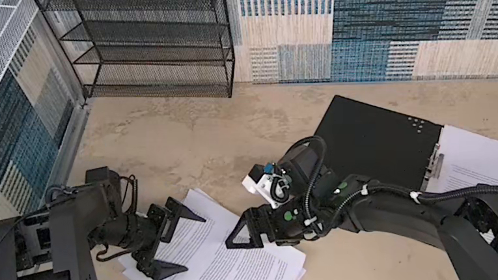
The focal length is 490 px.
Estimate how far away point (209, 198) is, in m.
1.01
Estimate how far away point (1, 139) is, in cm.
95.2
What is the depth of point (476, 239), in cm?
54.7
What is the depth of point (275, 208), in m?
0.84
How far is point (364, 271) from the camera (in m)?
0.93
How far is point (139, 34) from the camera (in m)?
1.14
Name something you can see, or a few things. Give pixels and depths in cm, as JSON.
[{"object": "red and black ring binder", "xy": [388, 147], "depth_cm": 111.4}, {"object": "black wire mesh file rack", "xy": [135, 23], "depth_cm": 112.9}]
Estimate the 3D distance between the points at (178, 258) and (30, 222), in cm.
42.6
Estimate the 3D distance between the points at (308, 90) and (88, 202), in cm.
68.3
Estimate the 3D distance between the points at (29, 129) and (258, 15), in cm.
55.3
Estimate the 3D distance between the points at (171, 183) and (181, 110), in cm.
21.0
